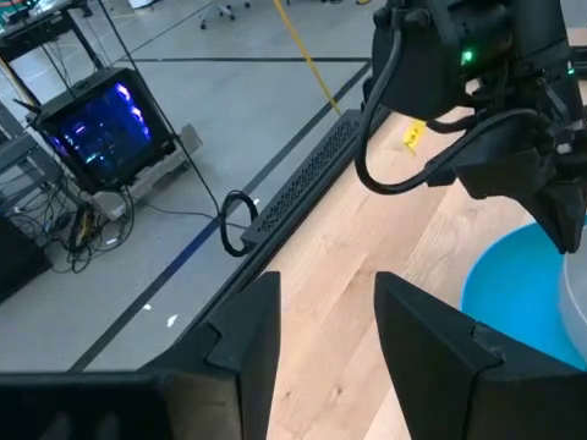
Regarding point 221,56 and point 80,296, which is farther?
point 221,56

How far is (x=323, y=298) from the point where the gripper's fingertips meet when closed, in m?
0.35

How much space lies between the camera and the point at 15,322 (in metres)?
1.98

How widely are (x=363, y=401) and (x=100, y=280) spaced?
1.93m

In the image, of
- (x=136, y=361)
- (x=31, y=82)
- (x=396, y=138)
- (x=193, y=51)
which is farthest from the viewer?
(x=193, y=51)

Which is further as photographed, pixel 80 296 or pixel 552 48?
pixel 80 296

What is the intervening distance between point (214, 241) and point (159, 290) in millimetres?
336

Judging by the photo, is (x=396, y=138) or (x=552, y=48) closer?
(x=552, y=48)

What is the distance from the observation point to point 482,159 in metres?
0.24

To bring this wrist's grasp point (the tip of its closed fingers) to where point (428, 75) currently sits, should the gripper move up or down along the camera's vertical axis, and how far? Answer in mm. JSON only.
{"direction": "up", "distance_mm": 101}

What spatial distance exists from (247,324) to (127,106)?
2.36m

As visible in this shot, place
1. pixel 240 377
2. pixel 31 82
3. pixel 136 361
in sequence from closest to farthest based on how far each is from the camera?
1. pixel 240 377
2. pixel 136 361
3. pixel 31 82

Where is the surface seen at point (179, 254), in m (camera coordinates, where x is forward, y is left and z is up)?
(1.930, 0.558, -0.170)

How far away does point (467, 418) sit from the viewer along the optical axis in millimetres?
61

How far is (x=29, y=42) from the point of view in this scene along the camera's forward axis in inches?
90.97

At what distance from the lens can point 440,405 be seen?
70 millimetres

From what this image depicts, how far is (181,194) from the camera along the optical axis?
7.543ft

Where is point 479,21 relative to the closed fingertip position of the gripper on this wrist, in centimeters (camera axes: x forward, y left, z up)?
(10.2, -9.0, 12.7)

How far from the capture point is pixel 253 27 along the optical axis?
4166 mm

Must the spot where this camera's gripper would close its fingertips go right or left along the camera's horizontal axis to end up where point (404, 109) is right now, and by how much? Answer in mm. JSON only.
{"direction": "right", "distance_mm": 58}

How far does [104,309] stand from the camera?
1.83m

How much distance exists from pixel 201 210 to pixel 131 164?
513mm

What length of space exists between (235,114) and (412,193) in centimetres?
250.0

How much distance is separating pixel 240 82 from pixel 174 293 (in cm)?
206.6

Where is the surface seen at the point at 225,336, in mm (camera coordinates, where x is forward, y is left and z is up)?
(69, 12, -20)

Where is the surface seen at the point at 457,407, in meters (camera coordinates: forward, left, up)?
(0.064, -0.027, -0.031)

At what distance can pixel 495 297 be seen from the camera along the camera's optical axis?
0.37 metres
